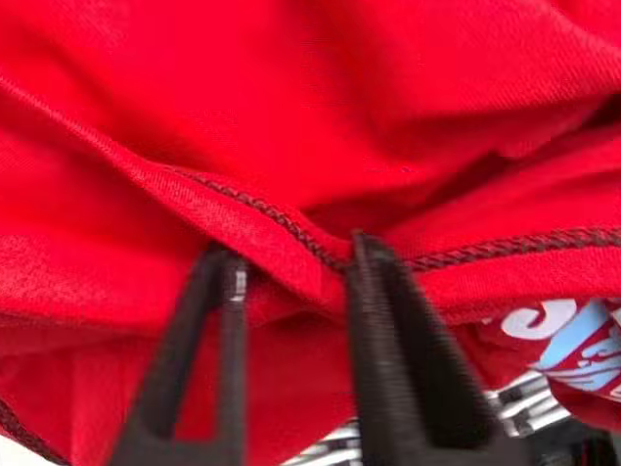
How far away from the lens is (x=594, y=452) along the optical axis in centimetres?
57.8

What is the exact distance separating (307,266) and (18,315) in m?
0.06

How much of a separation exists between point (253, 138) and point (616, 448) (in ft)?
1.70

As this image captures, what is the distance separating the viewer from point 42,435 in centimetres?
15.8

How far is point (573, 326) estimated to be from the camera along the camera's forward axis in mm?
147

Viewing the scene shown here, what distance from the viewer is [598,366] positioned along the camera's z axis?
0.16 meters

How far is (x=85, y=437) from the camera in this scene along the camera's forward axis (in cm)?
15.1

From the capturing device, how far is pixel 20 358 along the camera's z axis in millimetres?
145

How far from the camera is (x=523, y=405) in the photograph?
275 millimetres

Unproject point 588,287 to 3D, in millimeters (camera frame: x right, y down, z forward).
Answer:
(52, 11, 125)

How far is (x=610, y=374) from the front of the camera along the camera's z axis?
15.8 cm

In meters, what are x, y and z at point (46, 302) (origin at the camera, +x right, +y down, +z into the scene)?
(-0.050, 0.013, 0.114)

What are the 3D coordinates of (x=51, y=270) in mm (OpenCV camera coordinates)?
(-49, 7, 115)

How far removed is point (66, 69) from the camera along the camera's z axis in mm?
114
